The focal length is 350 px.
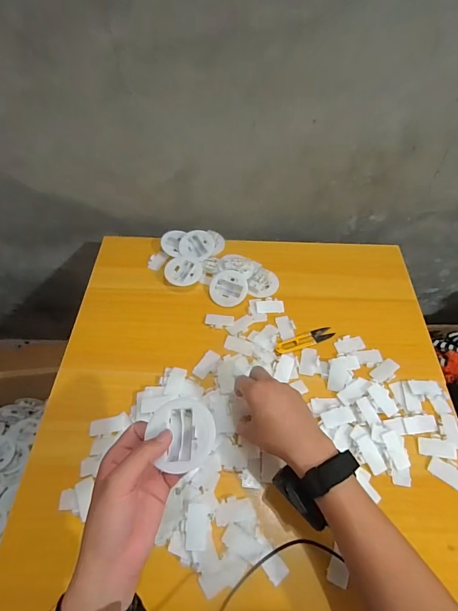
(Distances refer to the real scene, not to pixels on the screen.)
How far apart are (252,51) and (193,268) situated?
34.5 centimetres

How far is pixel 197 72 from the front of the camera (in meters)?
0.524

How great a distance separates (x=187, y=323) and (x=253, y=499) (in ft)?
0.928

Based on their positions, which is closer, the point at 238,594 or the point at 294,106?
the point at 238,594

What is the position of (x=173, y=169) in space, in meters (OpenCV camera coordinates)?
(-0.102, -0.251, 0.654)

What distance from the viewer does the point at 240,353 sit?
56.7 cm

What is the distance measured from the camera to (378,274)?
0.680 m

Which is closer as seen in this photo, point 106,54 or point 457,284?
point 106,54

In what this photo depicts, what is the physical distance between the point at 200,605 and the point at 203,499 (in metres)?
0.101

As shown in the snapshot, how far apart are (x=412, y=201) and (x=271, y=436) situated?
0.558m

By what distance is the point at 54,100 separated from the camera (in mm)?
564

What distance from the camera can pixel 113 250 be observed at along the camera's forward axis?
0.694 meters

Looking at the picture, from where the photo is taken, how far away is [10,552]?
1.327ft

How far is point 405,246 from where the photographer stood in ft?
2.554

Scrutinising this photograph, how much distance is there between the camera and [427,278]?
87.8 centimetres

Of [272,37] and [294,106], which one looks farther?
[294,106]

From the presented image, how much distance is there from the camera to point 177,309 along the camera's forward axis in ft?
2.021

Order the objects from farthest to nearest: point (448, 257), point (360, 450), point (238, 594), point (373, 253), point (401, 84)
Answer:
point (448, 257)
point (373, 253)
point (401, 84)
point (360, 450)
point (238, 594)

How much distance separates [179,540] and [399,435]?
0.319 m

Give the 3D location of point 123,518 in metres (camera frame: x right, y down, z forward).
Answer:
(-0.088, 0.177, 0.294)

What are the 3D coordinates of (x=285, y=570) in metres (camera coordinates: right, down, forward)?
(0.064, 0.303, 0.404)

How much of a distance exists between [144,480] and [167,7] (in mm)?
572

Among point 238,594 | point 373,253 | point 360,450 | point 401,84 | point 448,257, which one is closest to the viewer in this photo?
point 238,594
